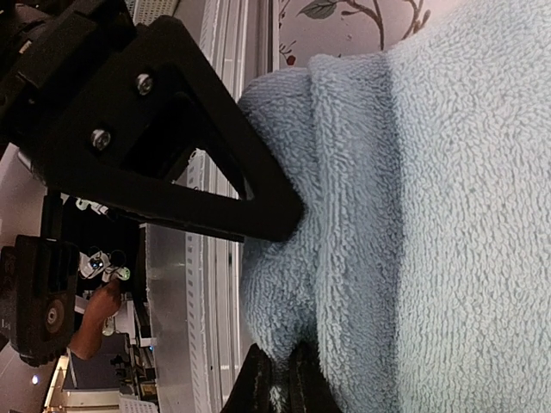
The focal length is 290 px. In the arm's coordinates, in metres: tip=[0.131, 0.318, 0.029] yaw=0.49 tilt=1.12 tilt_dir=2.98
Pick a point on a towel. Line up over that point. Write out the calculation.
Towel: pixel (447, 215)
Spot straight below the gripper: (310, 346)
Gap right in the image ~ 0.053 m
Gap up in the image ~ 0.044 m
Image right, in the arm's axes = (cos(yaw), sin(yaw)) = (cos(0.49), sin(0.49)) = (0.882, 0.471)
Image up, in the arm's axes = (-sin(yaw), cos(yaw)) = (-0.471, 0.882)
Move = gap right * image right + gap up * image up = 0.053 * (0.882, 0.471) + 0.044 * (-0.471, 0.882) = (0.026, 0.064) m
New position = tip + move = (0.131, 0.318) + (0.026, 0.064) = (0.157, 0.382) m
Distance to move = sqrt(0.026**2 + 0.064**2) = 0.069 m
Lined up before the move (within 0.02 m)? 0.069 >= 0.02, so no
